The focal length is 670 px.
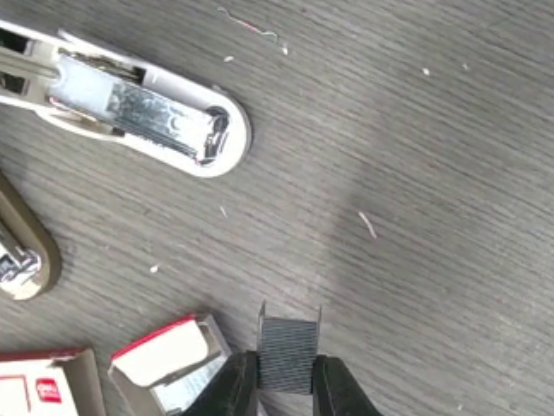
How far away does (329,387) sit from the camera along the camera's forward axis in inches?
4.51

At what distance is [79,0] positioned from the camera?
23.2 centimetres

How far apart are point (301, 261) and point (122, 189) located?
0.221 ft

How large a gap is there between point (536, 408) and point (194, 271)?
12.6 centimetres

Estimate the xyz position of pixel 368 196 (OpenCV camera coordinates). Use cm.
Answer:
(3.0, -0.4, 22.1)

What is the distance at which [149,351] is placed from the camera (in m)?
0.23

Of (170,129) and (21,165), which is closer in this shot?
(170,129)

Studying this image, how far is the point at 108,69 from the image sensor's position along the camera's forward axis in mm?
214

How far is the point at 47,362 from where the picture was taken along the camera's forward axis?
0.771ft

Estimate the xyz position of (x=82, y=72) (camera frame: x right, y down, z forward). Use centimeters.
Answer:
(-5.9, -4.1, 21.3)

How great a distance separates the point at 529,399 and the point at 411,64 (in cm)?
11.7

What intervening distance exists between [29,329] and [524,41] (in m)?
0.20

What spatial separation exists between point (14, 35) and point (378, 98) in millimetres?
110

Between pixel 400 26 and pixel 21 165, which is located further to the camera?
pixel 21 165

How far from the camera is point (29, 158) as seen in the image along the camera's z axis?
242 millimetres

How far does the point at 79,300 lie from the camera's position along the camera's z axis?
24.6 cm

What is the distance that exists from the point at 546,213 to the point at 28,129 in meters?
0.18

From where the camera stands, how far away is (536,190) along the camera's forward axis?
0.21 m

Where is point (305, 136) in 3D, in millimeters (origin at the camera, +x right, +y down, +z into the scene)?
(9, -23, 222)

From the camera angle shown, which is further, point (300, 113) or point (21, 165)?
point (21, 165)

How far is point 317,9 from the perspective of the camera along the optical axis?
0.22 metres
